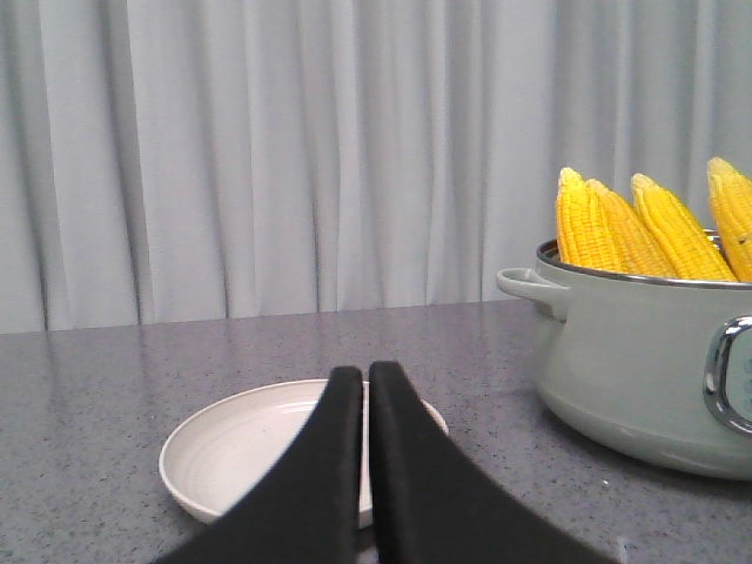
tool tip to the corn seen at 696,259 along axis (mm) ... 338
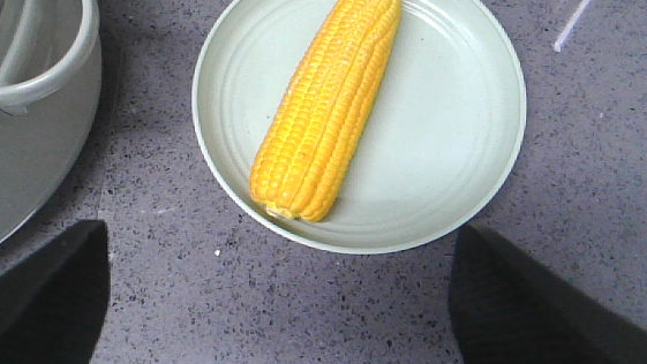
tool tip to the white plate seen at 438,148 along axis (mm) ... 216
